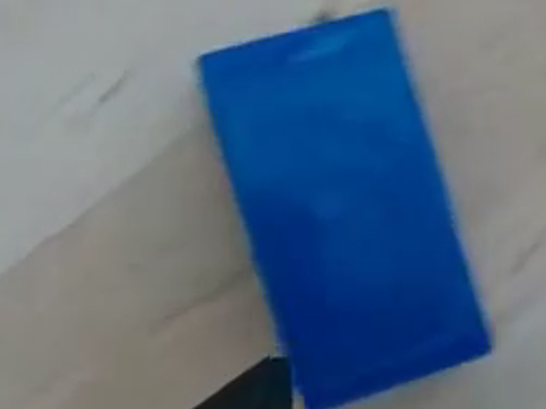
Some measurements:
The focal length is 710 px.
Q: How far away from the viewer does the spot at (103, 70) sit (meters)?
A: About 0.135 meters.
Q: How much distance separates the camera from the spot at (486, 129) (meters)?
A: About 0.141 meters.
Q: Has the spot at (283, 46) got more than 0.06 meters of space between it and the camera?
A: Yes.
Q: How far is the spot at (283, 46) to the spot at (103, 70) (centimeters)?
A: About 3.6 centimeters.
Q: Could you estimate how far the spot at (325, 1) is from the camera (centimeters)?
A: About 14.0 centimeters.
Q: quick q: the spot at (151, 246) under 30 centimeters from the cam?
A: Yes.
